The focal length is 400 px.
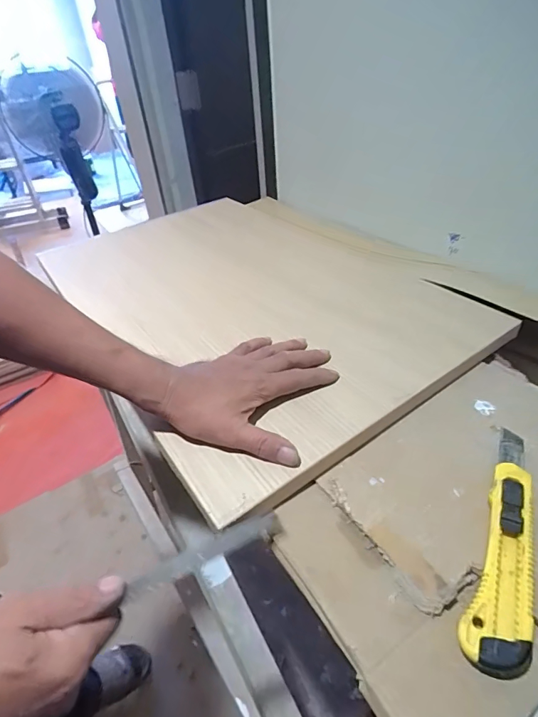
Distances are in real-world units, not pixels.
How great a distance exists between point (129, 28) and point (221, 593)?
1.657m

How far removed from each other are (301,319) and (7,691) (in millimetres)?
395

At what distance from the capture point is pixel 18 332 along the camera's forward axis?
307 millimetres

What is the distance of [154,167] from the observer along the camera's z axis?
1611 mm

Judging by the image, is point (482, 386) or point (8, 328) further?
point (482, 386)

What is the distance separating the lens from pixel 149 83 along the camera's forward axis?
53.85 inches

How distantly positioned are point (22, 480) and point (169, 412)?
1581 mm

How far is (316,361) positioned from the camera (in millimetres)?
406

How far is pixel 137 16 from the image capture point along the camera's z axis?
126.8cm

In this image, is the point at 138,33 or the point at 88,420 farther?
the point at 88,420

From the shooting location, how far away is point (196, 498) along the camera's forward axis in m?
0.308

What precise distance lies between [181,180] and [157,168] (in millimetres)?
140

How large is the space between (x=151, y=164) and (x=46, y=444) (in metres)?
1.203

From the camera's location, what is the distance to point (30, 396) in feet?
5.367

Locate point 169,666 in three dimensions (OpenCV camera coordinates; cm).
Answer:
(-24.4, 75.8, 99.1)

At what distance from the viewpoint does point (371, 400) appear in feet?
1.227

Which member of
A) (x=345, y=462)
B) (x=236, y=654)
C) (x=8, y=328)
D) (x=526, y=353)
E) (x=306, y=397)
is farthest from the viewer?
(x=526, y=353)

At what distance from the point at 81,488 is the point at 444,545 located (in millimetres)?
1390

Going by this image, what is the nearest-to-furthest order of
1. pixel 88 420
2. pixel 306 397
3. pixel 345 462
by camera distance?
pixel 345 462 → pixel 306 397 → pixel 88 420

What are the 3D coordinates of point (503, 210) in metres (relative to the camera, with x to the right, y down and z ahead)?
(0.327, -0.207, 0.562)

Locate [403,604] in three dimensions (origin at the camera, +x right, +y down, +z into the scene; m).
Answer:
(0.086, 0.157, 0.258)

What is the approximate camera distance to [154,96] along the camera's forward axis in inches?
54.78

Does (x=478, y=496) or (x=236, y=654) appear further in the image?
(x=236, y=654)
